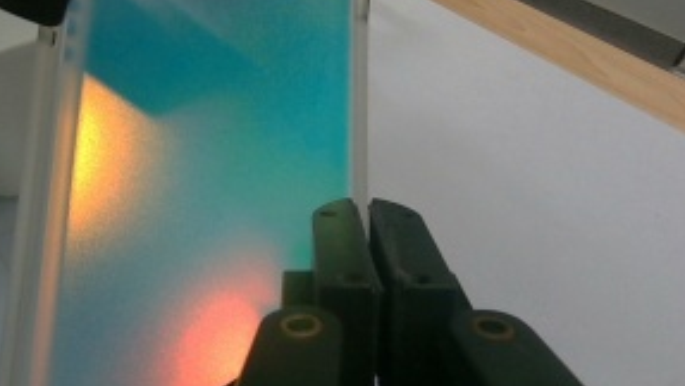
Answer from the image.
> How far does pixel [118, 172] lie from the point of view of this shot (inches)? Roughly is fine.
Estimated at 4 inches.
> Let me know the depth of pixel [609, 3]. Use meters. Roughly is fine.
Somewhere near 1.66 meters.
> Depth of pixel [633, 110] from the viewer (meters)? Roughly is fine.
Roughly 0.38 meters.
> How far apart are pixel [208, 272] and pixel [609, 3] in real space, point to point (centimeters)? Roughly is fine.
187 centimeters
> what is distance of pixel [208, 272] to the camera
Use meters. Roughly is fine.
Depth: 0.11 meters.
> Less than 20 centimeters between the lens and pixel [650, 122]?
no
